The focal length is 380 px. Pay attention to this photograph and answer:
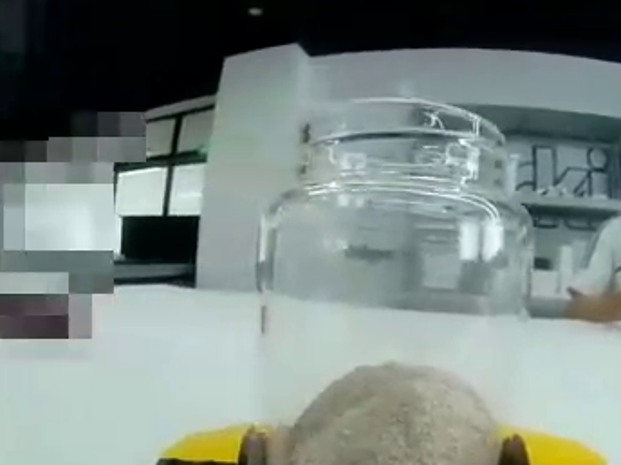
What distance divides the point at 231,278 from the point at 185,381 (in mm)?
2589

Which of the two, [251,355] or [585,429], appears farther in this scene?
[251,355]

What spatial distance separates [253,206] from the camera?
2.868m

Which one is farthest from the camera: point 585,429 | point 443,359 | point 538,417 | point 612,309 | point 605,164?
point 605,164

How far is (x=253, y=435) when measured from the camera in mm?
100

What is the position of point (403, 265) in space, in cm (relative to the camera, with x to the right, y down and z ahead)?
(1.8, 0.7, 7.3)

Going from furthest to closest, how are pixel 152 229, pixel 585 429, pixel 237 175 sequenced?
pixel 152 229 → pixel 237 175 → pixel 585 429

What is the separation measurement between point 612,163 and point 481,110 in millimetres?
1137

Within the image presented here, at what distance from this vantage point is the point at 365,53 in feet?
9.284

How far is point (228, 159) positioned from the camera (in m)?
2.974

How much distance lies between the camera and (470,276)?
73 millimetres

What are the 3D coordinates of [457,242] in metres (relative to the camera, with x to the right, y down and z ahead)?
(0.030, 0.002, 0.073)

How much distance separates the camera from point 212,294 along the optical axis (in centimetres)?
107.8

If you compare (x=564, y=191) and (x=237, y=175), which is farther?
(x=237, y=175)

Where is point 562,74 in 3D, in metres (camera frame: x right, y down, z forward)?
(1.837, -1.259, 2.255)

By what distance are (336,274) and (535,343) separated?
644mm

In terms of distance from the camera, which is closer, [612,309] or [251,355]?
[251,355]

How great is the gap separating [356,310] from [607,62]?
339.2 cm

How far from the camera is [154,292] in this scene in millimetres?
1033

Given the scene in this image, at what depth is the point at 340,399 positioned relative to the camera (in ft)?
0.254

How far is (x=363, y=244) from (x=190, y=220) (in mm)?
3725

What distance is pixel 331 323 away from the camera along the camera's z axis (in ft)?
0.253

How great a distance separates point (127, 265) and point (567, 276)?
9.128ft
